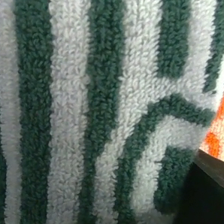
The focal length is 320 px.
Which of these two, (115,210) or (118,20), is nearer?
(118,20)

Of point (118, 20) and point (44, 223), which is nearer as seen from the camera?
point (118, 20)

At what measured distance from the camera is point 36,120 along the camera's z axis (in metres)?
0.085

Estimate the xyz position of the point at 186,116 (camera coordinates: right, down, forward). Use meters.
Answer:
(0.020, 0.001, 0.092)

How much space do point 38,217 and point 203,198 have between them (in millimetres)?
50

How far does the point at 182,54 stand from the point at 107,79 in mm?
20

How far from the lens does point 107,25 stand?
75 millimetres

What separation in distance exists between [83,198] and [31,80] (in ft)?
0.126

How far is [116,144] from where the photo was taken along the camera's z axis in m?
0.089

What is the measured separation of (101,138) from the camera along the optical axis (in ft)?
0.288

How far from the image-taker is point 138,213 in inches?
3.93

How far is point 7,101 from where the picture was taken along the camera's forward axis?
3.30 inches

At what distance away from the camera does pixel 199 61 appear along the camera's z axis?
3.36 inches

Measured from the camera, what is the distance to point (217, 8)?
8.0cm

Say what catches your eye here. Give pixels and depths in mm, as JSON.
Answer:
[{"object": "rolled dark-green-and-white striped towel", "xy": [86, 99], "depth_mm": 83}]

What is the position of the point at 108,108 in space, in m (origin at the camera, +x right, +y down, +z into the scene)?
(-0.001, -0.001, 0.084)
